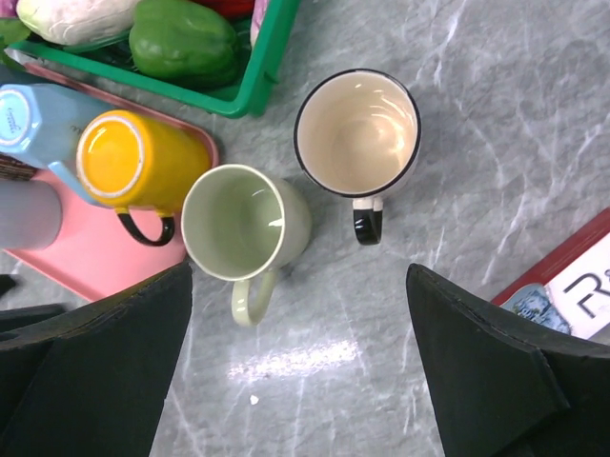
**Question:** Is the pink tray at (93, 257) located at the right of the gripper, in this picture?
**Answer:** No.

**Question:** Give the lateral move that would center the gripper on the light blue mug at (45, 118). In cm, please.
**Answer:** 21.8cm to the left, roughly.

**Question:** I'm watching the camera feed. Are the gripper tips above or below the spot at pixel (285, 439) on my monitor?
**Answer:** The gripper tips appear above the spot at pixel (285, 439) in the image.

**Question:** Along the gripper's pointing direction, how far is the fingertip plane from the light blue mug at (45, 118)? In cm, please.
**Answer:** 18.3cm more.

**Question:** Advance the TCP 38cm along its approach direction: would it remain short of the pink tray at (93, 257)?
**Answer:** No.

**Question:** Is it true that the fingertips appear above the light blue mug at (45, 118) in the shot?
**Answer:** No.

